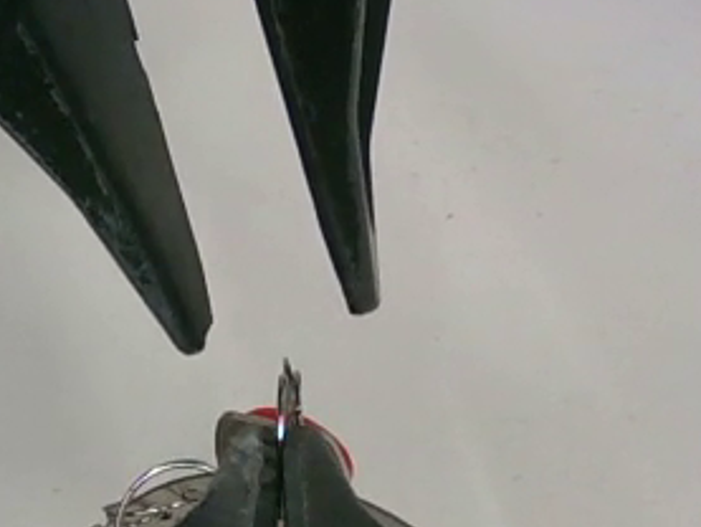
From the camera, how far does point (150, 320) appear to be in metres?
0.386

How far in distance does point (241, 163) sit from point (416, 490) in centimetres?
20.2

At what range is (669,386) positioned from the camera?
41.4 centimetres

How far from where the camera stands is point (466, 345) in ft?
1.347

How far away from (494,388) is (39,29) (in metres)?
0.295

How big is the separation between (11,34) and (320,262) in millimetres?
313

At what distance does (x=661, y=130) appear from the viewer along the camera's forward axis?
58.7 centimetres

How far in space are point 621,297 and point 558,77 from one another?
0.205 m

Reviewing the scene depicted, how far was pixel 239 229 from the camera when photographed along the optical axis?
442mm

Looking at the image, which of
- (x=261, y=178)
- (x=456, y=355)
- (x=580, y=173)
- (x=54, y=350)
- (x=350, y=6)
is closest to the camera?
(x=350, y=6)

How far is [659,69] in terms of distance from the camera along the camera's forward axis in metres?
0.650

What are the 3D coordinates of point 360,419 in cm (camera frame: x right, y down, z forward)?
(0.3, 5.9, 36.7)

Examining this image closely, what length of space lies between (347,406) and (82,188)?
0.241 m

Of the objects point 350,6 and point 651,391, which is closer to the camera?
point 350,6

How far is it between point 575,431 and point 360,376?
0.086 m

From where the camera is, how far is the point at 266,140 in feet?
1.645

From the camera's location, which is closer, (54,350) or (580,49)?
(54,350)

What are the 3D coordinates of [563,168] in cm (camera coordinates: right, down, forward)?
(11.2, -4.9, 53.4)

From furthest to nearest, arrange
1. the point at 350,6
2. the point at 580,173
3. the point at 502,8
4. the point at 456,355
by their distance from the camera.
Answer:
1. the point at 502,8
2. the point at 580,173
3. the point at 456,355
4. the point at 350,6

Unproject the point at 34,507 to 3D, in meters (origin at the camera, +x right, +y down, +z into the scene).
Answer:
(-0.102, 0.079, 0.309)

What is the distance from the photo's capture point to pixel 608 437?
383 millimetres

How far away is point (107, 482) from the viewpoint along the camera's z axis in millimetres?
322

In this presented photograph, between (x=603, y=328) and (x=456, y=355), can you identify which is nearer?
(x=456, y=355)
